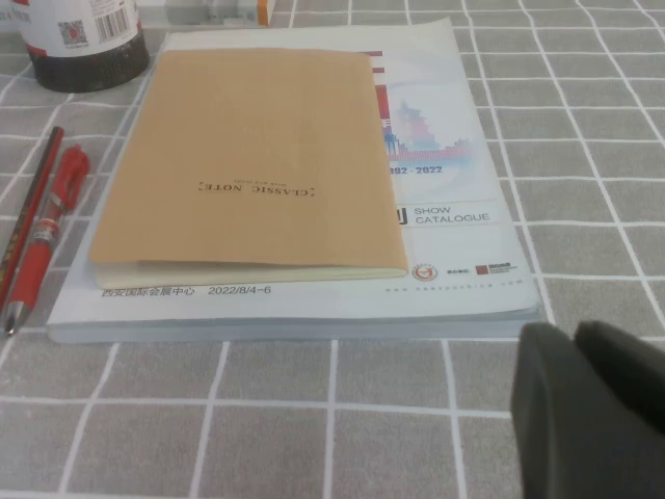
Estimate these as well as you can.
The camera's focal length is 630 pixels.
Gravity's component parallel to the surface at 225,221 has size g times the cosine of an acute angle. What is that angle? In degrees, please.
85

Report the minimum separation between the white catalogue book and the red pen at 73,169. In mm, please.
16

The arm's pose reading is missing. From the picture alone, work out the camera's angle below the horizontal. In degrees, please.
43

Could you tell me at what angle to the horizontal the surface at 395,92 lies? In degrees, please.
1

